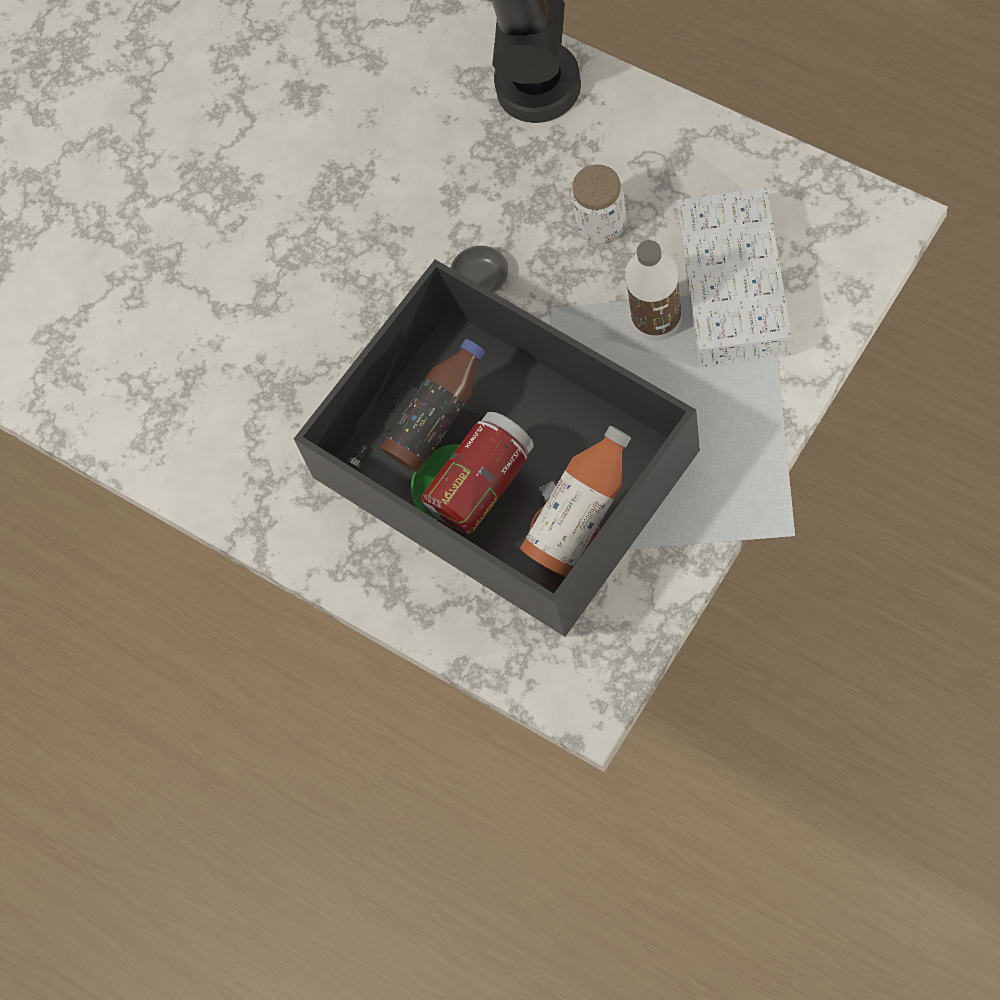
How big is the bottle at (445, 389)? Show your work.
Real span ~ 18.0 cm
Opposite edges: (398, 462), (475, 344)
Span in pixels = sqrt((475 - 398)**2 + (462 - 344)**2) = 141 px
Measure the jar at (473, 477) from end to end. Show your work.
Real span ~ 15.3 cm
Opposite edges: (440, 522), (515, 423)
Span in pixels = sqrt((515 - 440)**2 + (522 - 423)**2) = 124 px
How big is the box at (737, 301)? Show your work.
Real span ~ 23.1 cm
Opposite edges: (722, 193), (746, 360)
Span in pixels = sqrt((746 - 722)**2 + (360 - 193)**2) = 169 px
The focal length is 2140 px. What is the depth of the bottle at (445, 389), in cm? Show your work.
Distance = focal length * real span / span in pixels = 2140 * 18.0 / 141 = 273.2 cm
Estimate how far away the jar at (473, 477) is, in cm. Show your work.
Distance = focal length * real span / span in pixels = 2140 * 15.3 / 124 = 264.0 cm
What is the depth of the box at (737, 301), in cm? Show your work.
Distance = focal length * real span / span in pixels = 2140 * 23.1 / 169 = 292.5 cm
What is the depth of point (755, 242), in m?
2.771
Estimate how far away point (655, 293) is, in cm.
267.7
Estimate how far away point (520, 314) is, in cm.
269.5
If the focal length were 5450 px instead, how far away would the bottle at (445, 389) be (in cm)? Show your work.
Distance = focal length * real span / span in pixels = 5450 * 18.0 / 141 = 695.7 cm
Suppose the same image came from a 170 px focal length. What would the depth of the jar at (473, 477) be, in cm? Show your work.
Distance = focal length * real span / span in pixels = 170 * 15.3 / 124 = 21.0 cm
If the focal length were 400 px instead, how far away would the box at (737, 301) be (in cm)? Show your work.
Distance = focal length * real span / span in pixels = 400 * 23.1 / 169 = 54.7 cm
